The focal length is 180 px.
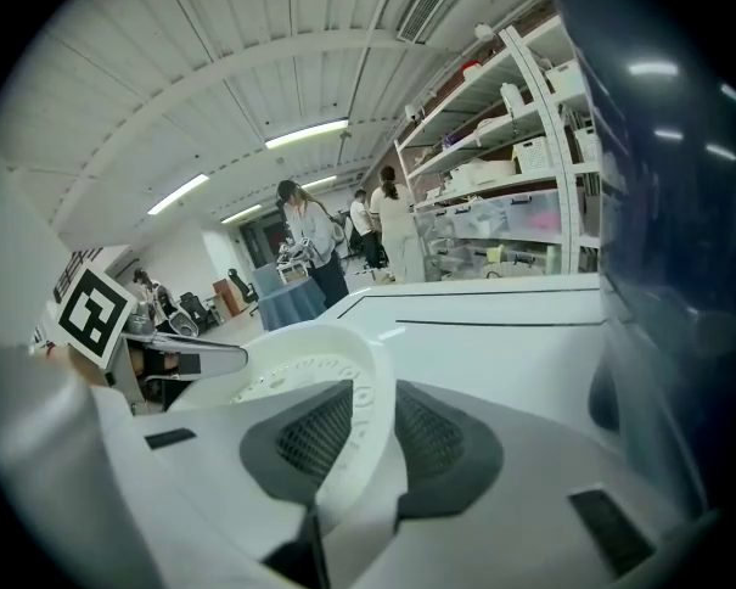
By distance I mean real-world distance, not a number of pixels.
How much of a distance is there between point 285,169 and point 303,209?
324.2cm

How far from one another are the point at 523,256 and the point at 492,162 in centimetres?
74.0

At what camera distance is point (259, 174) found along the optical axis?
320.3cm

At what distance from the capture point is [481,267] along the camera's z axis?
1.597 m

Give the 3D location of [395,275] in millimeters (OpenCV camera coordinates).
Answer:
(349, -235, 2265)

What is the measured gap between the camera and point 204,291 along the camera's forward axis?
374.0 cm

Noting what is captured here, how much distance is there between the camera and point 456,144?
1242 millimetres

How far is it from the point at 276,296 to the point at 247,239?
487.1 centimetres

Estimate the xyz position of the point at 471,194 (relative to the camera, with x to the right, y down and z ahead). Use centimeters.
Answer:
(94.7, -92.2, 142.5)

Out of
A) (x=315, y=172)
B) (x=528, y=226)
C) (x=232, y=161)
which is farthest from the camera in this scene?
(x=315, y=172)

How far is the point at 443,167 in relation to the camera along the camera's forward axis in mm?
1898

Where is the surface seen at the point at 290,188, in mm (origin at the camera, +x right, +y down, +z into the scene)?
(-653, -887, 1342)

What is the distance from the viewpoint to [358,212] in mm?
3099

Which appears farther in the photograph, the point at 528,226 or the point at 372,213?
the point at 372,213

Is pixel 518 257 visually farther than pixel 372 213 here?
No

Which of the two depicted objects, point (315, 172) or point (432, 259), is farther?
point (315, 172)

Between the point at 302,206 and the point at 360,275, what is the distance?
1.397 meters

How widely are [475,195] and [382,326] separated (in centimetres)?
179.1

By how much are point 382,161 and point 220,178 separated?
3563 millimetres

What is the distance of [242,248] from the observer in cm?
483.3

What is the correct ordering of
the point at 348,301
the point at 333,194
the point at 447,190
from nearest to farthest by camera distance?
the point at 348,301, the point at 447,190, the point at 333,194

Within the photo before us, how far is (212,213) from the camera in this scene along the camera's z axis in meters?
3.791

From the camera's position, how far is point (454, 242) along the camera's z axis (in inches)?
70.58
